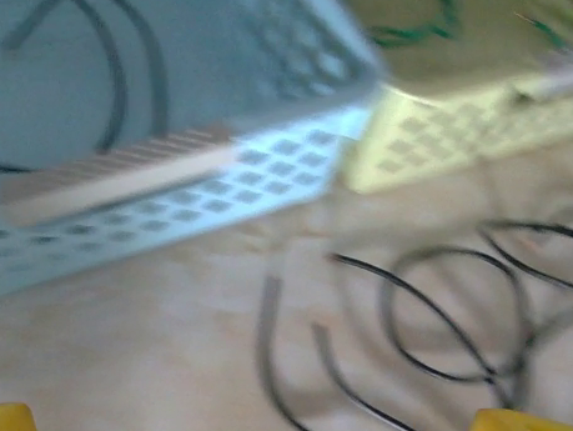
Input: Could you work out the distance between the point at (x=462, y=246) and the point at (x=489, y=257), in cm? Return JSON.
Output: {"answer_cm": 1.4}
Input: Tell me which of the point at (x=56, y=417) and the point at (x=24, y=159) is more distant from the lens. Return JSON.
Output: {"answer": "point at (x=24, y=159)"}
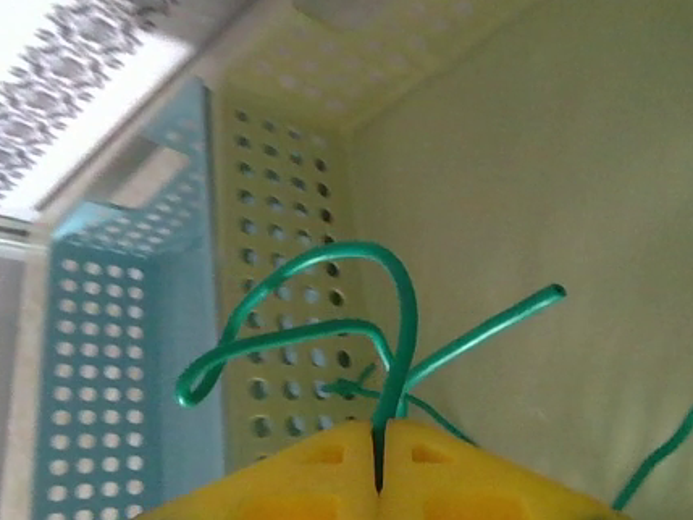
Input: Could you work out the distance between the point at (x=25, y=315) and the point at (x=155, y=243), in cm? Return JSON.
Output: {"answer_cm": 34.9}
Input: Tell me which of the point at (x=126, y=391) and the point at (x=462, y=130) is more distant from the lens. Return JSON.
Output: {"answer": "point at (x=126, y=391)"}
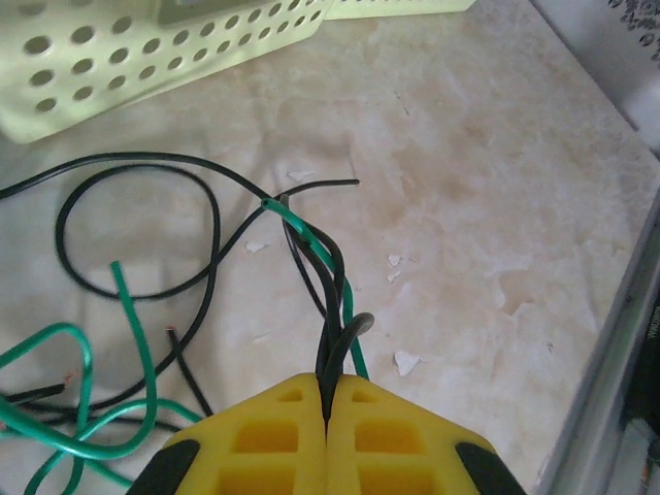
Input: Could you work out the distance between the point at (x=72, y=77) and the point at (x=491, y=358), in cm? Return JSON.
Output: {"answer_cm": 24.6}
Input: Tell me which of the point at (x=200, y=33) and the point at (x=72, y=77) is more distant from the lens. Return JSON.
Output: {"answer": "point at (x=200, y=33)"}
